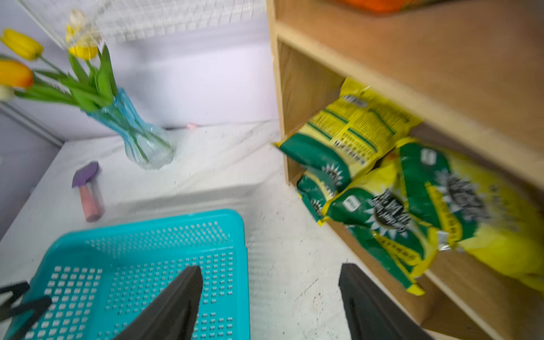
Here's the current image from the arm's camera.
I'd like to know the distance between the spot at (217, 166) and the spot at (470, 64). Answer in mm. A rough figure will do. about 472 mm
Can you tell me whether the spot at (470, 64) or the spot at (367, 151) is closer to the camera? the spot at (470, 64)
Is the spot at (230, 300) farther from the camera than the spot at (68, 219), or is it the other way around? the spot at (68, 219)
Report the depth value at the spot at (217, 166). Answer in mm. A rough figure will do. about 507 mm
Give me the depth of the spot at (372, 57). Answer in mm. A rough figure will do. about 132 mm
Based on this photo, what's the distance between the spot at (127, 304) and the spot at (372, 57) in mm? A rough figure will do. about 527 mm
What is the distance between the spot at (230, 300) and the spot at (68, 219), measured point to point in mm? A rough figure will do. about 476 mm
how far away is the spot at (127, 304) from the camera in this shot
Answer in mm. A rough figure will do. about 369 mm
